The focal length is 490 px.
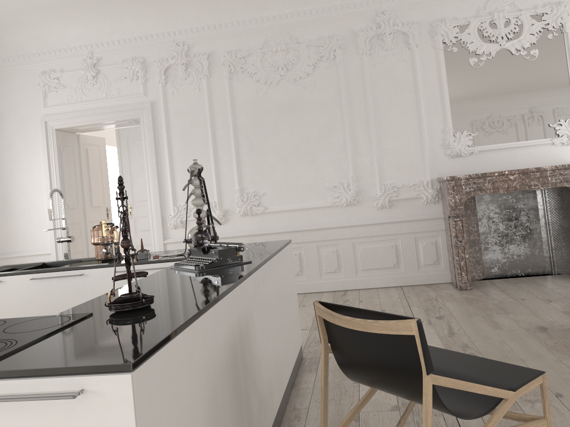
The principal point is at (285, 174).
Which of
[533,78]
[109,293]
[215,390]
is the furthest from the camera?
[533,78]

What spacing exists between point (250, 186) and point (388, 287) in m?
2.07

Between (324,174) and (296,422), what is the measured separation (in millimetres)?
3644

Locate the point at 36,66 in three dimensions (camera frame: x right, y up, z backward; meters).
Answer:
(-3.35, 1.44, -6.62)

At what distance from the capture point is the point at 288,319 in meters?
3.20

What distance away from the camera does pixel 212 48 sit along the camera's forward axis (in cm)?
627

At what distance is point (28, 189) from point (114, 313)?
18.7 feet

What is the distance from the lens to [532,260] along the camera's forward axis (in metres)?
5.74

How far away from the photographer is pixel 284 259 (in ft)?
10.9

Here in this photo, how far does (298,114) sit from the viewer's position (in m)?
6.09

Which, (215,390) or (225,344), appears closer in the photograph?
(215,390)

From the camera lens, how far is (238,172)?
6164 mm

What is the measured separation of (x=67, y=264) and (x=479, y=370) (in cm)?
311

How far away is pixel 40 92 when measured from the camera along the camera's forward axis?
260 inches

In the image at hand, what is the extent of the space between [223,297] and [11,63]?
624cm

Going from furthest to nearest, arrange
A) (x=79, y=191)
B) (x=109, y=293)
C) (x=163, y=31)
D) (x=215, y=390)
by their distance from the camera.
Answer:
(x=79, y=191)
(x=163, y=31)
(x=109, y=293)
(x=215, y=390)

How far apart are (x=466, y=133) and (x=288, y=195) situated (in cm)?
224

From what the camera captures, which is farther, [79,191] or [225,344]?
[79,191]

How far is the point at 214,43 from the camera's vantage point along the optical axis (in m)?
6.27

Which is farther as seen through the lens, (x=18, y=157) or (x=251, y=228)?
(x=18, y=157)

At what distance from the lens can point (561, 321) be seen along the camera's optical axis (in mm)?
3903

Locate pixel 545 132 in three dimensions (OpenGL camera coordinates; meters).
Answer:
(2.99, 0.48, -5.66)

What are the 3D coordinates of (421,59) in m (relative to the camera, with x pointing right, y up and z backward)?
(1.63, 1.38, -5.88)
